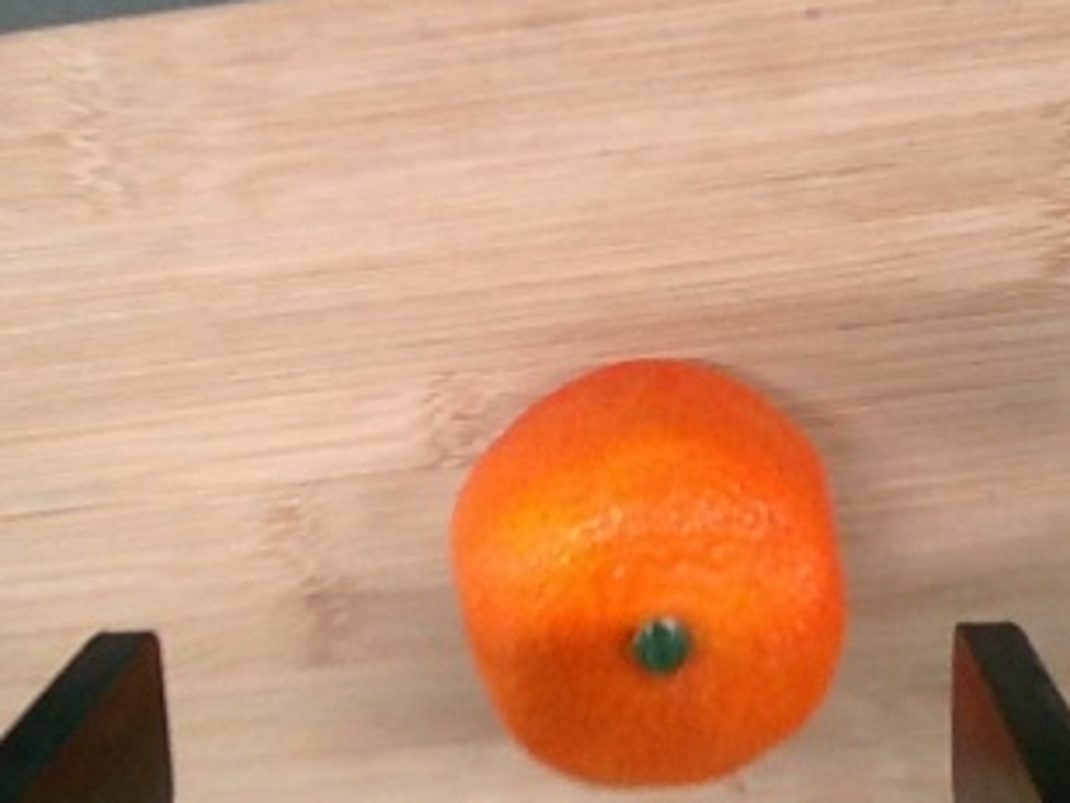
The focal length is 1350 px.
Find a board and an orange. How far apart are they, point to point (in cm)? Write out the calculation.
Board: at (133, 321), depth ~ 25.5 cm
Orange: at (651, 592), depth ~ 20.6 cm
Difference across the image ~ 10.5 cm
Depth difference = 25.5 - 20.6 = 4.9 cm
Straight-line distance = sqrt(difference across the image**2 + depth difference**2) = sqrt(10.5**2 + 4.9**2) = 11.6 cm
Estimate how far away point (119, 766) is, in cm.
13.7
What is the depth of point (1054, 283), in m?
0.251
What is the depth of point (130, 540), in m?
0.262
